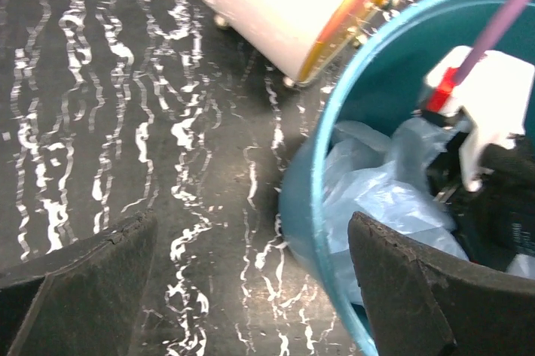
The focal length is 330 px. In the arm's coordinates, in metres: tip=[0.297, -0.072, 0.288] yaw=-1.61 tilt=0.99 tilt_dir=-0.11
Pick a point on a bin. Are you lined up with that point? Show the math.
Bin: pixel (441, 24)
Spot straight below the gripper: (233, 216)
Gap right in the picture ~ 0.117 m
Gap up in the picture ~ 0.115 m
Picture right, in the arm's axes = (cos(yaw), sin(yaw)) = (cos(-1.61), sin(-1.61)) = (-0.039, -0.999)
Picture up, in the arm's axes = (-sin(yaw), cos(yaw)) = (0.999, -0.039)
Move = gap right * picture right + gap up * picture up = 0.117 * (-0.039, -0.999) + 0.115 * (0.999, -0.039) = (0.110, -0.121) m
New position = tip + move = (0.297, -0.072) + (0.110, -0.121) = (0.407, -0.193) m
Length of the move = sqrt(0.110**2 + (-0.121)**2) = 0.164 m
Lined up (within 0.02 m)? 0.164 >= 0.02, so no
